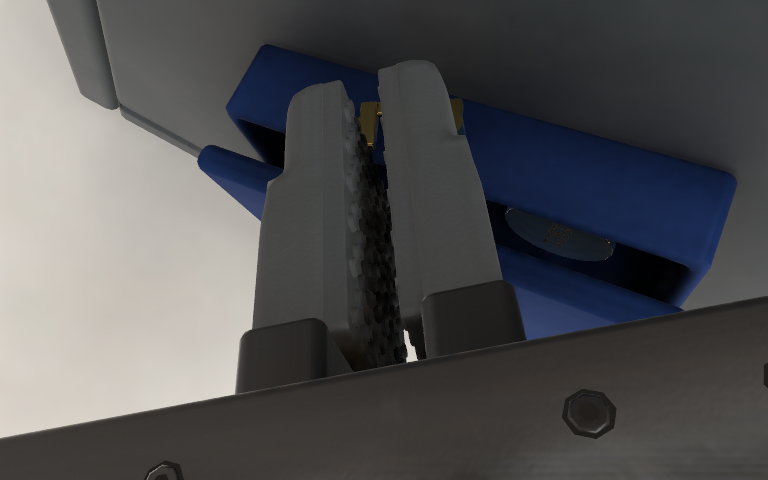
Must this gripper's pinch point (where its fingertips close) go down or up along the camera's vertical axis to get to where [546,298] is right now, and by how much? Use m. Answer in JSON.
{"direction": "down", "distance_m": 0.030}

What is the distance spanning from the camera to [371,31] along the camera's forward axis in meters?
0.147

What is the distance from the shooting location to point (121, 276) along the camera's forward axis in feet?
1.140

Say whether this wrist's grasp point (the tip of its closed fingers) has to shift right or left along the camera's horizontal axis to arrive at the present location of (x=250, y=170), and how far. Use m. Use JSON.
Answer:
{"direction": "left", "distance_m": 0.033}

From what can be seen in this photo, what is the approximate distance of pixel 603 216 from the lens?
0.138 metres

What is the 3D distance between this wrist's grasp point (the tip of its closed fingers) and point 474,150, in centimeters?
2.8

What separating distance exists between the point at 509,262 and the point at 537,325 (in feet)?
0.122

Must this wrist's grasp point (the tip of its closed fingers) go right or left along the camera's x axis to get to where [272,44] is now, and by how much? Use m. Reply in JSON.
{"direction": "left", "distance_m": 0.030}

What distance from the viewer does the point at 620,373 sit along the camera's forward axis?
0.063m

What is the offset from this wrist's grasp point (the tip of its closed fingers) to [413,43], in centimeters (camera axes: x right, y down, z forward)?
(0.6, -2.5, 1.4)

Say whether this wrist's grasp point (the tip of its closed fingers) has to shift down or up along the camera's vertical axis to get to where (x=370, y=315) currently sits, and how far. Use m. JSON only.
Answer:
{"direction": "down", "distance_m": 0.029}

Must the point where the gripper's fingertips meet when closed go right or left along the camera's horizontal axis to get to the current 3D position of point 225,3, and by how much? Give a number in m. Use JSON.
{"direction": "left", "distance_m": 0.040}

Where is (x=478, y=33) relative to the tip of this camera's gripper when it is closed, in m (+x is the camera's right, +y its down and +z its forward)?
(0.018, -0.023, 0.001)

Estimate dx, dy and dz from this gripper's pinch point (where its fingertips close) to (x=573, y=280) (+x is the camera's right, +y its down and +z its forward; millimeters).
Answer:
(38, 26, 5)

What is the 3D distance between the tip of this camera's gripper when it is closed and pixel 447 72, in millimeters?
31

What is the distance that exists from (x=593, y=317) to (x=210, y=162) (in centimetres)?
9.7

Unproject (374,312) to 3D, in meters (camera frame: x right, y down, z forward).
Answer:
(-0.001, 0.011, 0.100)

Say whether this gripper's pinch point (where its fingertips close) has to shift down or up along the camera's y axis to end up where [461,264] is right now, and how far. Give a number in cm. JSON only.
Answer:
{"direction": "down", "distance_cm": 2.1}

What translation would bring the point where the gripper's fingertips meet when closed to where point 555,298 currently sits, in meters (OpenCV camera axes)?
(0.035, 0.030, 0.006)
